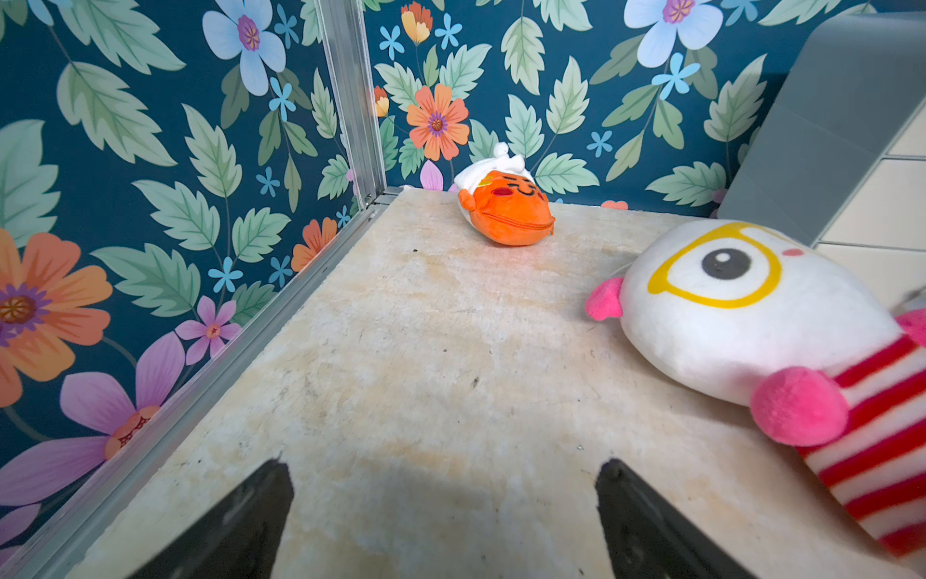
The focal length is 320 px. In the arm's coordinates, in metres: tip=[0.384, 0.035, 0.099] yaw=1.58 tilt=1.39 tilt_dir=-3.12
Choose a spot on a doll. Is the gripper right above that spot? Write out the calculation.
Doll: pixel (750, 320)
Going straight down, the gripper lands at: (455, 569)
Error right in the image ≈ 0.147 m
Error up in the image ≈ 0.073 m
Image right, in the arm's axes = (cos(yaw), sin(yaw)) = (cos(1.58), sin(1.58)) = (-0.009, 1.000)
Image up, in the arm's axes = (-sin(yaw), cos(yaw)) = (-1.000, -0.009)
Move = error right · image right + error up · image up = 0.147 · (-0.009, 1.000) + 0.073 · (-1.000, -0.009) = (-0.074, 0.146) m
New position = tip + move = (0.384, 0.035) + (-0.074, 0.146) = (0.310, 0.181) m
Distance to move = √((-0.074)² + 0.146²) = 0.164 m
Lined up (within 0.02 m)? 0.164 ≥ 0.02, so no
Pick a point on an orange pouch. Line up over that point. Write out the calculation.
Orange pouch: pixel (507, 216)
Going straight down, the gripper lands at: (455, 569)
Error right in the image ≈ 0.052 m
Error up in the image ≈ 0.240 m
Image right, in the arm's axes = (cos(yaw), sin(yaw)) = (cos(1.58), sin(1.58)) = (-0.009, 1.000)
Image up, in the arm's axes = (-sin(yaw), cos(yaw)) = (-1.000, -0.009)
Move = error right · image right + error up · image up = 0.052 · (-0.009, 1.000) + 0.240 · (-1.000, -0.009) = (-0.240, 0.050) m
New position = tip + move = (0.384, 0.035) + (-0.240, 0.050) = (0.144, 0.085) m
Distance to move = √((-0.240)² + 0.050²) = 0.245 m
Already lined up (within 0.02 m)? 0.245 ≥ 0.02, so no
